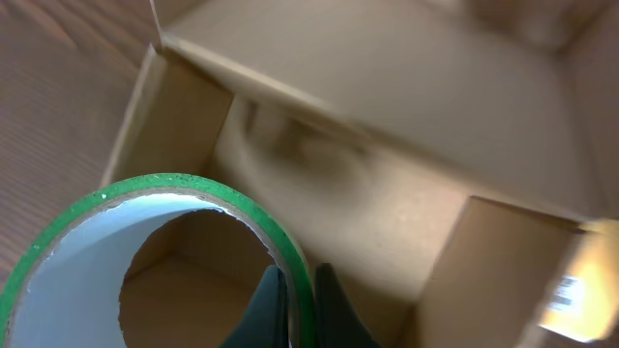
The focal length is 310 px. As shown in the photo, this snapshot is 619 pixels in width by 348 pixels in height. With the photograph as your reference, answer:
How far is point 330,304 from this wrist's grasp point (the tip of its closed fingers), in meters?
0.030

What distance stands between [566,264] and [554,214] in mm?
22

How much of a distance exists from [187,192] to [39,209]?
0.765 ft

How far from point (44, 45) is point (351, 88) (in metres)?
0.244

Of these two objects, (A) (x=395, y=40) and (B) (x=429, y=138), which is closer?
(B) (x=429, y=138)

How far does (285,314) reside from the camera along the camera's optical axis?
0.065 m

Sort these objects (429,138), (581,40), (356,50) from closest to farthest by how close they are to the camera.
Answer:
1. (429,138)
2. (356,50)
3. (581,40)

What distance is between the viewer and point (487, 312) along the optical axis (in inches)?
6.12

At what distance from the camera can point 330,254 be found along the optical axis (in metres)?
0.229

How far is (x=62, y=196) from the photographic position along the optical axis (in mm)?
241

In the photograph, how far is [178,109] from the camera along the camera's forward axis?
0.508ft

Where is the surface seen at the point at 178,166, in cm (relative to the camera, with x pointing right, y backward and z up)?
(-7.6, -18.6, 0.3)

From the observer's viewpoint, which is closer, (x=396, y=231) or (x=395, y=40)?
(x=395, y=40)

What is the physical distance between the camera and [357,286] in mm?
229

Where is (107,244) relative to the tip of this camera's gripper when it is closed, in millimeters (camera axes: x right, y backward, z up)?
(-67, -10, 11)

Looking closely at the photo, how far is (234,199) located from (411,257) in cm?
17.5

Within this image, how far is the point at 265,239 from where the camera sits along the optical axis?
0.085 meters

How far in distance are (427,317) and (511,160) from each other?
0.127 m

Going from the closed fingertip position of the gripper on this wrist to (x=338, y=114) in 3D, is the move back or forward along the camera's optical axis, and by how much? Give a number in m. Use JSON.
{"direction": "forward", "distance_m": 0.032}

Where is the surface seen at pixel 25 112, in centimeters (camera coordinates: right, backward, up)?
(-21.5, -23.8, 4.6)

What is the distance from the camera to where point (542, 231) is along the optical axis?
0.482 feet

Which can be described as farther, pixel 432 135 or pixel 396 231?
pixel 396 231

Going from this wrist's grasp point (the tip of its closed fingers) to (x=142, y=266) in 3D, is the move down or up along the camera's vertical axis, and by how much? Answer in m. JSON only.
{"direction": "down", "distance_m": 0.027}

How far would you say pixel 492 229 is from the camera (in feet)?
0.608

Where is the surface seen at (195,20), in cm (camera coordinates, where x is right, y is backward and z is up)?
(-4.7, -13.3, 6.5)

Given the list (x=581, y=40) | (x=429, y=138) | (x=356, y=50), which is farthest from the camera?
(x=581, y=40)

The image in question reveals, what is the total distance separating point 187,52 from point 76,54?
16.0cm
